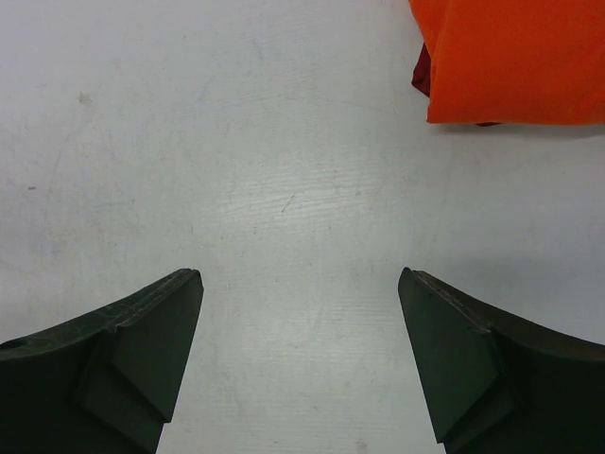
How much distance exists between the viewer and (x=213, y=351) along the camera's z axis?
38.9 cm

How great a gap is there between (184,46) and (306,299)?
0.29 meters

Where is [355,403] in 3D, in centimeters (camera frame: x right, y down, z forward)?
(5.3, 16.9, 35.1)

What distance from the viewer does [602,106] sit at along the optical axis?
0.803ft

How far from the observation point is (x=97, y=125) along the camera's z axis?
0.42 meters

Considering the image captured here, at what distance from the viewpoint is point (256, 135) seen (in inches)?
14.64

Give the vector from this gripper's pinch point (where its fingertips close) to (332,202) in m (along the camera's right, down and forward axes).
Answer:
(0.033, -0.040, 0.205)

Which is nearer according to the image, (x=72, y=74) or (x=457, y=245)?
(x=457, y=245)

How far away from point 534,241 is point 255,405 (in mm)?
304

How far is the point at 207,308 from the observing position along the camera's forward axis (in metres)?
0.39

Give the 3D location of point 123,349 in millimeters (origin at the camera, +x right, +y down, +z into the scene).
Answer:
(-41, 29, 86)

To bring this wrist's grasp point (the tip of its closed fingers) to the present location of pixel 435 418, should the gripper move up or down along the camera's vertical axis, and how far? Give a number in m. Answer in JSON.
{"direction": "down", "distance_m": 0.040}

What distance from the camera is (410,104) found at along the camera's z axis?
0.33m

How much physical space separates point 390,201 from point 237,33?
229mm

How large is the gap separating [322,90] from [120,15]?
252mm

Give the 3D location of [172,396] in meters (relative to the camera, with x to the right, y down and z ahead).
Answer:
(-0.041, 0.055, 0.119)

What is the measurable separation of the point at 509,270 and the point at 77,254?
45.6cm

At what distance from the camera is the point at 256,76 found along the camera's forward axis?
1.217ft

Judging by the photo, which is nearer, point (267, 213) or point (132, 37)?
point (267, 213)

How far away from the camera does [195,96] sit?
389 mm

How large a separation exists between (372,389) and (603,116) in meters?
0.28

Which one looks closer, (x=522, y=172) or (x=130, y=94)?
(x=522, y=172)

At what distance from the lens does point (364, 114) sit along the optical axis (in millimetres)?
344

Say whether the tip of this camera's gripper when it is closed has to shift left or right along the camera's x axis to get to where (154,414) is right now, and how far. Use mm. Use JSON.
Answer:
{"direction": "left", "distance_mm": 39}

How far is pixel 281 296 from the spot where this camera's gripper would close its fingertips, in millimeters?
226
